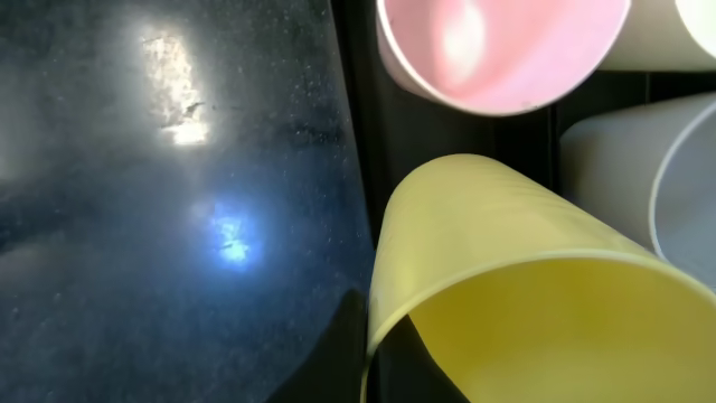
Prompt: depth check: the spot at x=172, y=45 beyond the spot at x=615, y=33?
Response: Yes.

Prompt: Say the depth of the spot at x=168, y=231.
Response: 20.1 centimeters.

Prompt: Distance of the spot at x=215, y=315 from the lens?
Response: 21.5 centimeters.

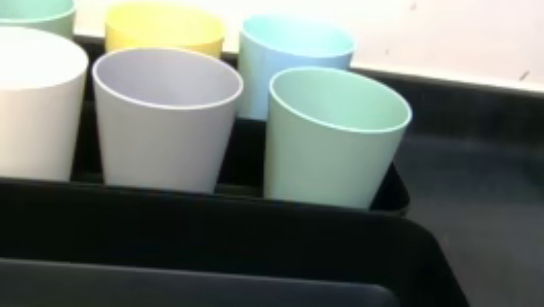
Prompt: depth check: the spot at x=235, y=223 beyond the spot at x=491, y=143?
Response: No.

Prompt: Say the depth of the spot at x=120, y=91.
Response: 36.8 centimeters.

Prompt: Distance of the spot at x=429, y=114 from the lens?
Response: 54.6 centimeters.

